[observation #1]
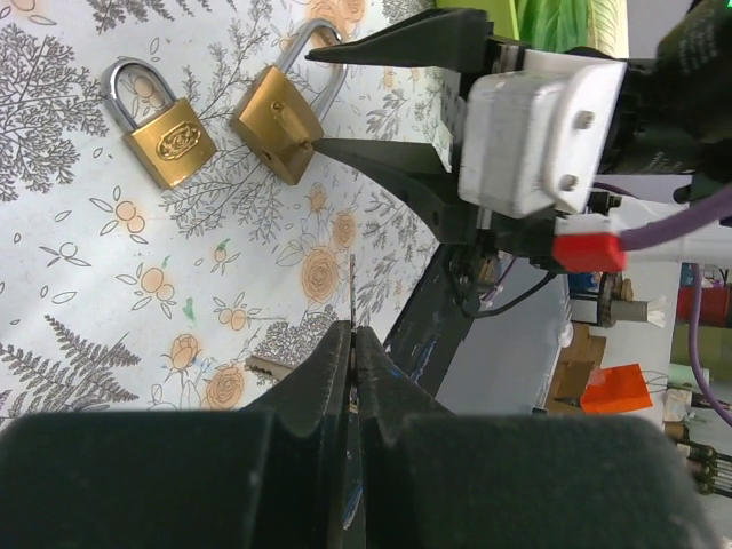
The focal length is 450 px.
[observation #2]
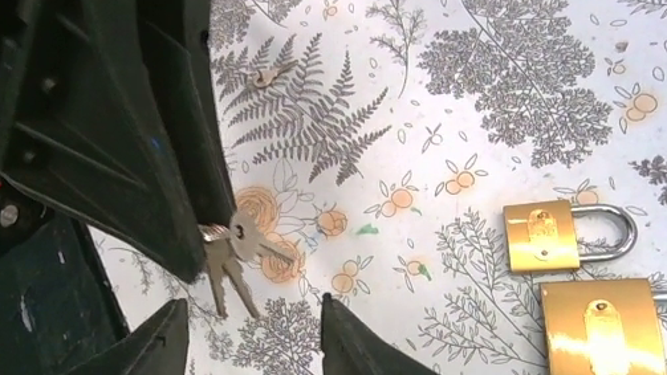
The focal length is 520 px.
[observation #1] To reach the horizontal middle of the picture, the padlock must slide right.
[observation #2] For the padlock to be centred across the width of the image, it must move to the left.
